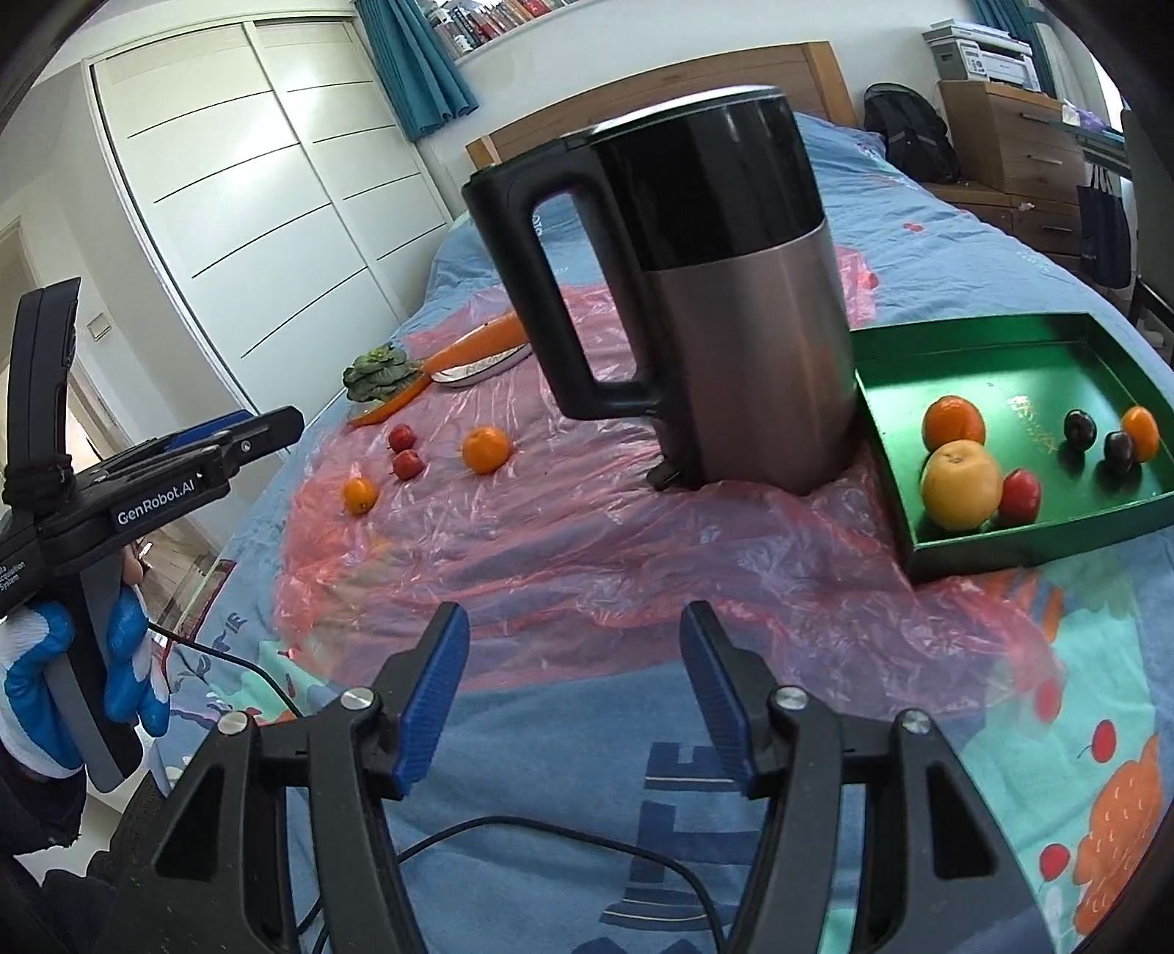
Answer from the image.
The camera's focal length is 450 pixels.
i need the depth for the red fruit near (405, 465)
approx. 46.4 centimeters
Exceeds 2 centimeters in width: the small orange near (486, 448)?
yes
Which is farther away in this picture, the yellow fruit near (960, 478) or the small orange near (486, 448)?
the small orange
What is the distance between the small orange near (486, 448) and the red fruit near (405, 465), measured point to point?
approx. 11.6 centimeters
